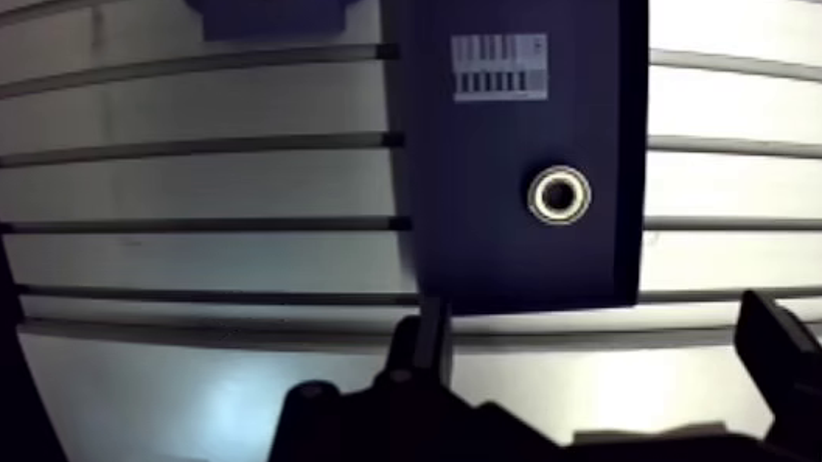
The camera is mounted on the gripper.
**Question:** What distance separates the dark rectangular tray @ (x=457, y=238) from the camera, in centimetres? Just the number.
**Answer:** 34.4

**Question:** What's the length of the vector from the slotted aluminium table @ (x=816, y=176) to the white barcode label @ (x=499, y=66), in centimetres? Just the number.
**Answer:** 21.7

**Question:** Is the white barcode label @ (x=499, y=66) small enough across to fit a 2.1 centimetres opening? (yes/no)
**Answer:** No

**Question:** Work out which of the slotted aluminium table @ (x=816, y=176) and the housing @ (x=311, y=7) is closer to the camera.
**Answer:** housing

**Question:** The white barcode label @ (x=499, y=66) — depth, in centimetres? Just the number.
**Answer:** 30.9

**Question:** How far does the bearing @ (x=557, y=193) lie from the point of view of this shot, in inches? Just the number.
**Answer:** 13.1

